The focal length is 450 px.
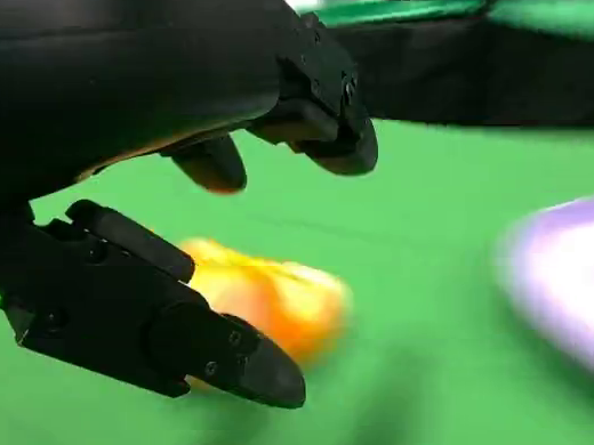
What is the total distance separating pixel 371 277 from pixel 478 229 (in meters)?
0.093

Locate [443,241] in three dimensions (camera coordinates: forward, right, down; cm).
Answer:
(31.4, 10.1, 1.3)

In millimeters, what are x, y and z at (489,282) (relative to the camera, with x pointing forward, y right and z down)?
(267, 114, 36)

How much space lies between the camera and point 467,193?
0.375 m

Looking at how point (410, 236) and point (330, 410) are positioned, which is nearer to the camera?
point (330, 410)

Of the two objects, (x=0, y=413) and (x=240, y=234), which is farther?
(x=240, y=234)

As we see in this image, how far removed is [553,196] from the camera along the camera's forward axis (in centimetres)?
35.1

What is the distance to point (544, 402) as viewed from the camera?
19.1 centimetres

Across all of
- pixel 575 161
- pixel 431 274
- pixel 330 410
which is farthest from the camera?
pixel 575 161

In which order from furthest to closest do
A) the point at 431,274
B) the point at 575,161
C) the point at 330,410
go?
the point at 575,161, the point at 431,274, the point at 330,410

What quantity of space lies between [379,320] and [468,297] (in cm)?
5.4

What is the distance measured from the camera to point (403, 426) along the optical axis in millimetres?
189

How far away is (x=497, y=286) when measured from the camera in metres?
0.262

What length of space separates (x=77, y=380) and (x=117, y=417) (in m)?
0.041

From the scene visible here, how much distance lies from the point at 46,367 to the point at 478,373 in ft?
0.747

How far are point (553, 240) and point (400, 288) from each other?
102 mm

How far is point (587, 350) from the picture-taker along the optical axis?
0.688 feet

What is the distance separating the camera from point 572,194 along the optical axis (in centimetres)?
35.1

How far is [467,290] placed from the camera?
0.263m

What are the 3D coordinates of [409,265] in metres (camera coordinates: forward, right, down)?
(0.293, 0.073, 0.028)

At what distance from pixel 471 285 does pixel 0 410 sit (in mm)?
264

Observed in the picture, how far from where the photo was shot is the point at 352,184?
1.375 feet

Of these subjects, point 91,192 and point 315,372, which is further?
point 91,192
